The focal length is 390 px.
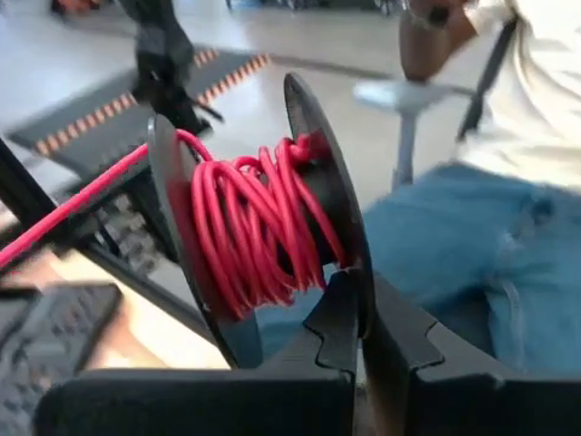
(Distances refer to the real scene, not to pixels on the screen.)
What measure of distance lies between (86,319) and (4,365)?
76mm

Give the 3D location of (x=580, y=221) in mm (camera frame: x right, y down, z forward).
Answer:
(430, 4, 540)

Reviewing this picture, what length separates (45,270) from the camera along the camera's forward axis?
1.671 feet

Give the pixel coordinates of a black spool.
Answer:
[339,182]

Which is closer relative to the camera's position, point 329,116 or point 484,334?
point 484,334

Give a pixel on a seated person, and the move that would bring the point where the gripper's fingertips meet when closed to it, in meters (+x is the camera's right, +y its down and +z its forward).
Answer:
(564, 218), offset (0.389, -0.019, 0.439)

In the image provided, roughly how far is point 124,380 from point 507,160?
0.72m

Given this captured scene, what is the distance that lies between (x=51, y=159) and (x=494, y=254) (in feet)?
7.92

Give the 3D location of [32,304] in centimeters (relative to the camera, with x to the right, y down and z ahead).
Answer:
(-27.7, 9.3, 44.3)

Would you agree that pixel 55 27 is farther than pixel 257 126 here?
Yes

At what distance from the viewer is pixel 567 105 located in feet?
1.91

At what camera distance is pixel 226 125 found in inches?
87.69

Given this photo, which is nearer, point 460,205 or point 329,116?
point 460,205

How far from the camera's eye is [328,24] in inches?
122.86

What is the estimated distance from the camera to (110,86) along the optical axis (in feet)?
9.66

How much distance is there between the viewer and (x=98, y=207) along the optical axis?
1.887 ft

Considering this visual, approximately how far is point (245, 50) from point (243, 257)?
3.19m

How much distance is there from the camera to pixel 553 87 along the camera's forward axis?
0.60 meters

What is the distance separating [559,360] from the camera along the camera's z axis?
16.13 inches
